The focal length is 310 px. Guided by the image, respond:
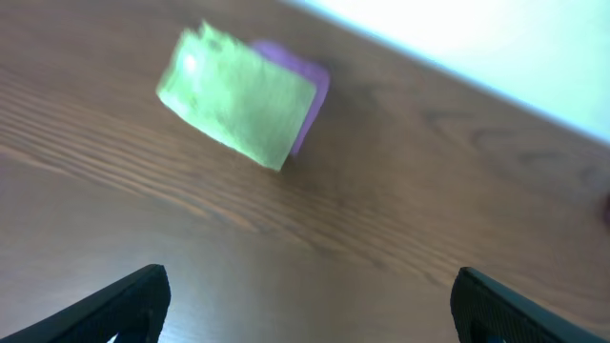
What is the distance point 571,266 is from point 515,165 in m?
0.187

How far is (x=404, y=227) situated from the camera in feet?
1.428

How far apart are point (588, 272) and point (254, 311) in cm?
55.1

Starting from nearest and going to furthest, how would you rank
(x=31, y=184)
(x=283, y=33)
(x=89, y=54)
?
(x=31, y=184) → (x=89, y=54) → (x=283, y=33)

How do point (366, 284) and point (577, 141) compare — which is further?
point (577, 141)

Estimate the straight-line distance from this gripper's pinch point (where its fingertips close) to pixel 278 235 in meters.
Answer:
0.296

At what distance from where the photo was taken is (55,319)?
0.061 metres

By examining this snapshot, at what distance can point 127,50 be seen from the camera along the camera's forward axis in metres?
0.384

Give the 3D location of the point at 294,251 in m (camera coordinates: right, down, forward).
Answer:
(-0.016, 0.099, 0.387)

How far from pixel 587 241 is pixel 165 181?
67.6 cm

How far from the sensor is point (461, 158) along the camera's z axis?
1.610 feet

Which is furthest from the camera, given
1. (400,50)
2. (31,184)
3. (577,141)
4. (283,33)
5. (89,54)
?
(577,141)

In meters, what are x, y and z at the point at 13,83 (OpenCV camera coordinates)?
(-0.329, -0.099, 0.343)

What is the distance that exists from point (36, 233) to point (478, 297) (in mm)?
407

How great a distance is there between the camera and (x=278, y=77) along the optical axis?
35.8 centimetres

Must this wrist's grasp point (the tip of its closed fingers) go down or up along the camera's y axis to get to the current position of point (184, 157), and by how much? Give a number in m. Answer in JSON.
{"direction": "up", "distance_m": 0.051}

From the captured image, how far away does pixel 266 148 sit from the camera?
0.369 meters

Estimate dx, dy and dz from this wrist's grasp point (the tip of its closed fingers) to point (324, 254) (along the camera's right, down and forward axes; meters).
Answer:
(0.022, 0.072, 0.301)

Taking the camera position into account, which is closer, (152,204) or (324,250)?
(152,204)

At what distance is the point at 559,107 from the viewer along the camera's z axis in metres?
0.569

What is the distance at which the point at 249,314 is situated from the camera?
357mm

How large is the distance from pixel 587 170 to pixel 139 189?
739mm

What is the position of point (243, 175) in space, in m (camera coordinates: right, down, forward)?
(-0.081, 0.005, 0.390)

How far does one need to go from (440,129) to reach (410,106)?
0.062 metres

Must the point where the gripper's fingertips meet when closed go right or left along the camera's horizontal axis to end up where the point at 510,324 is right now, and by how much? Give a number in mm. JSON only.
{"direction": "right", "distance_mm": 46}

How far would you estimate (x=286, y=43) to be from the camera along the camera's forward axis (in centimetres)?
44.8

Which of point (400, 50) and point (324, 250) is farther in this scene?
point (400, 50)
